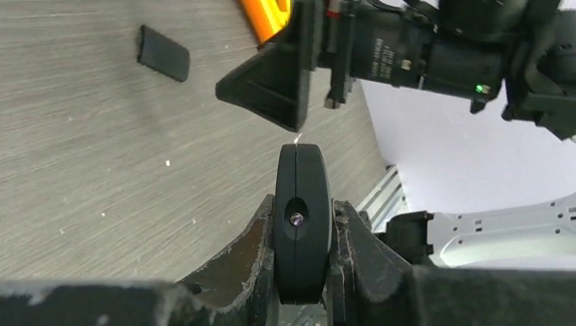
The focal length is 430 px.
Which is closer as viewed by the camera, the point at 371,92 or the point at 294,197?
the point at 294,197

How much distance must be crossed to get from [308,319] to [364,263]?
49.8 centimetres

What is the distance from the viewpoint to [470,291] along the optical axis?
0.033m

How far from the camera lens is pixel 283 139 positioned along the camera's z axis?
579 mm

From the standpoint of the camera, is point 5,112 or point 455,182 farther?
point 455,182

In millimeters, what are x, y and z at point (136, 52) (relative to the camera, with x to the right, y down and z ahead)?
(-139, -102, 403)

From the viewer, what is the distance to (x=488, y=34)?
265 mm

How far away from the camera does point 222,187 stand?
0.468 metres

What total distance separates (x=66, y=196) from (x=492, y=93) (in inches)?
12.56

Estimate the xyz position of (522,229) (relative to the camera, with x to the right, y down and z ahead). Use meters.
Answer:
(0.270, 0.077, 0.478)

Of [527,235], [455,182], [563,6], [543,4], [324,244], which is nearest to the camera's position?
[324,244]

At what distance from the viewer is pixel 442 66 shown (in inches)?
11.46

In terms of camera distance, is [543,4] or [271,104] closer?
[543,4]

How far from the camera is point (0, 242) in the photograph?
291 mm

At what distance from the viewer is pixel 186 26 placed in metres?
0.461

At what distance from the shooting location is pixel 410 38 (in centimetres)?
29.3

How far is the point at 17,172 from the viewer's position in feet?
1.002

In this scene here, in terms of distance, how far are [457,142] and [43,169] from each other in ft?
2.353

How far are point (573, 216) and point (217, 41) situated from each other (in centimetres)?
44.3

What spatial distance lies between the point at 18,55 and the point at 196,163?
0.179 metres

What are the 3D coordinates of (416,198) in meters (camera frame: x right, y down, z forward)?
(0.276, 0.077, 0.911)

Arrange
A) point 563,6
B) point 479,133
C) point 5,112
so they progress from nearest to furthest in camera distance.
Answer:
1. point 5,112
2. point 563,6
3. point 479,133

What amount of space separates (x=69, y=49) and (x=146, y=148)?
10.1cm
